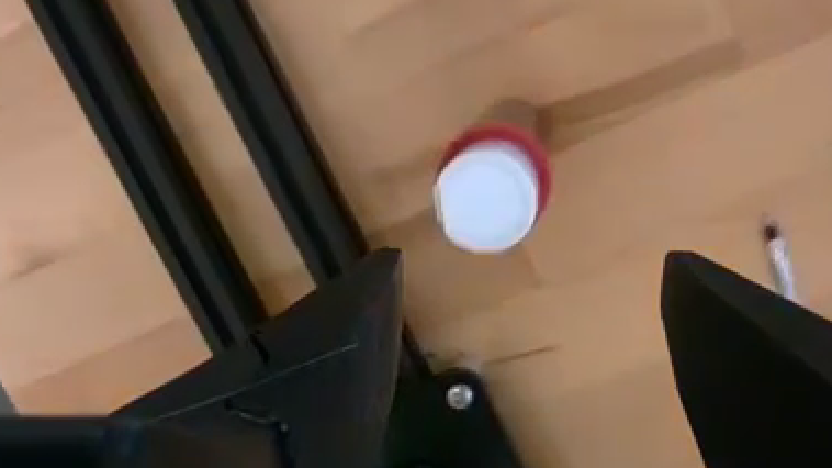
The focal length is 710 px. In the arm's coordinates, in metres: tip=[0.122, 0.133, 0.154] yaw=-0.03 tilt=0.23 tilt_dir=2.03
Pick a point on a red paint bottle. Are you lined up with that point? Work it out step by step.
Red paint bottle: pixel (492, 190)
Where the gripper would land: (538, 191)
Gap right in the image ≈ -0.012 m
Gap up in the image ≈ 0.001 m
Image right, in the arm's axes = (cos(yaw), sin(yaw)) = (cos(-0.03), sin(-0.03)) = (1.000, -0.030)
Image up, in the arm's axes = (-sin(yaw), cos(yaw)) = (0.030, 1.000)
Move = gap right × image right + gap up × image up = -0.012 × (1.000, -0.030) + 0.001 × (0.030, 1.000) = (-0.012, 0.001) m
Target = tip + move = (0.122, 0.133) + (-0.012, 0.001) = (0.110, 0.134) m
Length of the move = √((-0.012)² + 0.001²) = 0.012 m
Lined up (within 0.02 m)? 0.012 < 0.02, so yes
